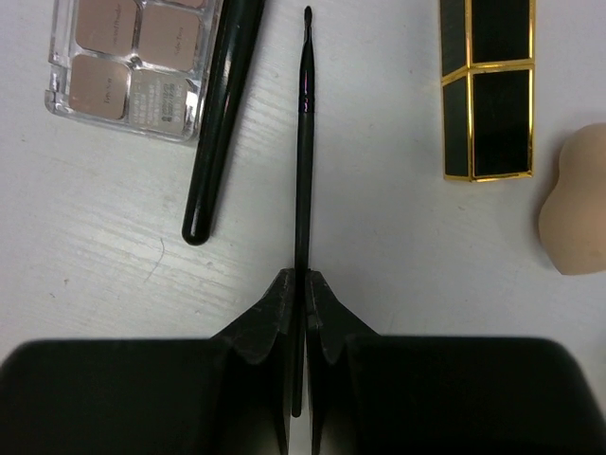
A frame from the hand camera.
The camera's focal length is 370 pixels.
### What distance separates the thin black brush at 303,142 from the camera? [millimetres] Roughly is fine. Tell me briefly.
Seen from the camera, the thin black brush at 303,142 lies at a depth of 140mm.

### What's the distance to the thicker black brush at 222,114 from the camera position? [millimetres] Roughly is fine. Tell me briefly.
The distance between the lens and the thicker black brush at 222,114 is 131mm.

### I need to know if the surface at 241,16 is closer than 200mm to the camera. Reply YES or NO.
YES

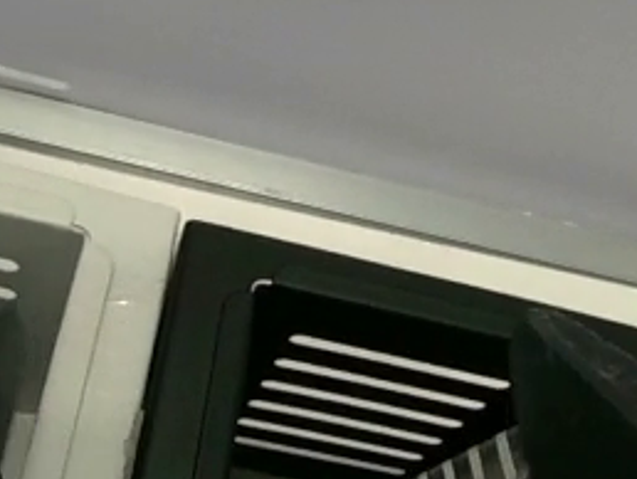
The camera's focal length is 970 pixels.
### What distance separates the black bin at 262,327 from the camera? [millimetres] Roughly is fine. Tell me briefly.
Seen from the camera, the black bin at 262,327 lies at a depth of 199mm.

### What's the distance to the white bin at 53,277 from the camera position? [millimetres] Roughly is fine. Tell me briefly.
The distance between the lens and the white bin at 53,277 is 194mm.

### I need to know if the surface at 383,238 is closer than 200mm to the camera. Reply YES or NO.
NO

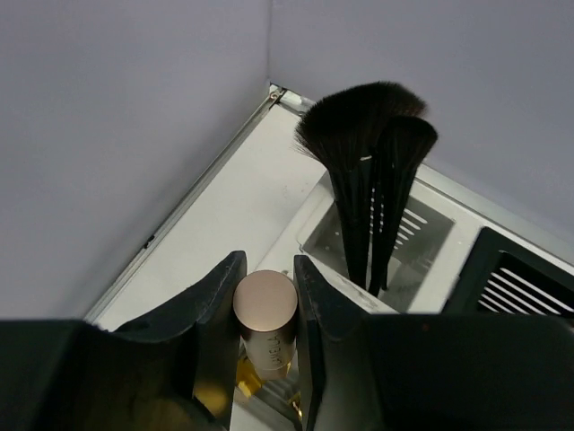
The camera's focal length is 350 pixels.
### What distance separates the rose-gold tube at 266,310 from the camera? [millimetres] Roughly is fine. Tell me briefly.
Seen from the camera, the rose-gold tube at 266,310 lies at a depth of 110mm.

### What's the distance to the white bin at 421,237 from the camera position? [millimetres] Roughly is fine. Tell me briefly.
The distance between the lens and the white bin at 421,237 is 263mm.

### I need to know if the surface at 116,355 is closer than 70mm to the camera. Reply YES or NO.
YES

